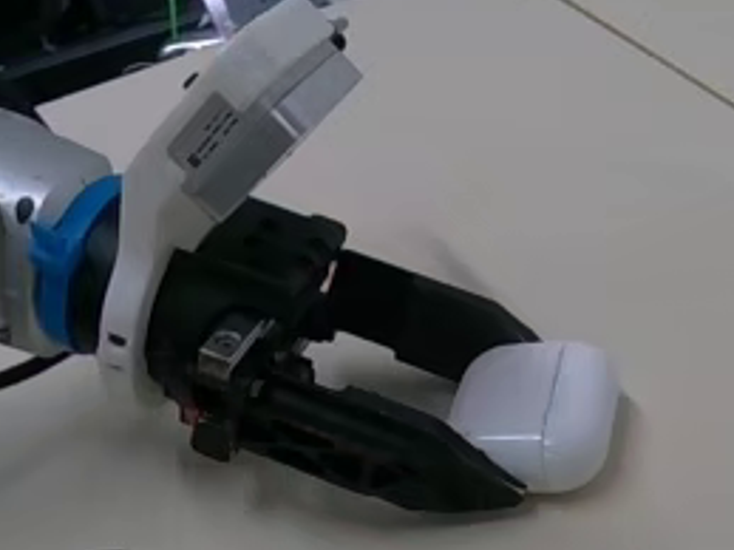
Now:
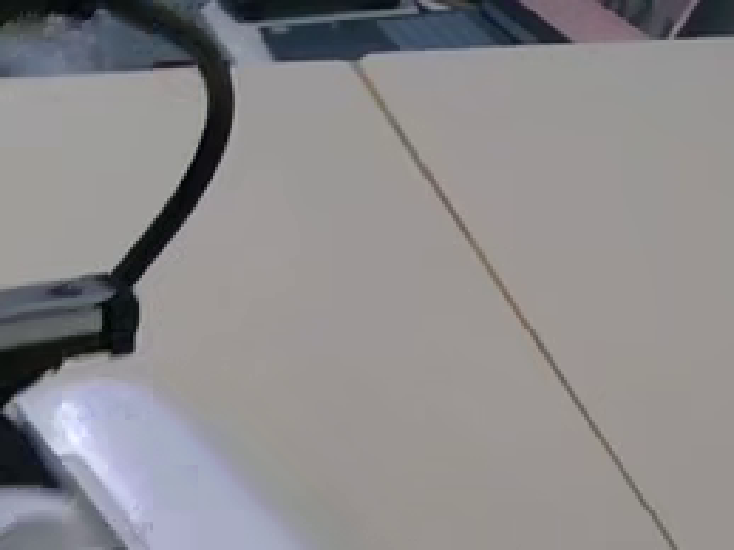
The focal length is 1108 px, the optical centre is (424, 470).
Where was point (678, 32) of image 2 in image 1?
out of view
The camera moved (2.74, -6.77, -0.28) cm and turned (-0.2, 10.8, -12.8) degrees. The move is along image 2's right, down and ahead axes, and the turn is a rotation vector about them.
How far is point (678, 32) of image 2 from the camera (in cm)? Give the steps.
In image 1: out of view, so can't triangulate
Depth ≈ 92.7 cm
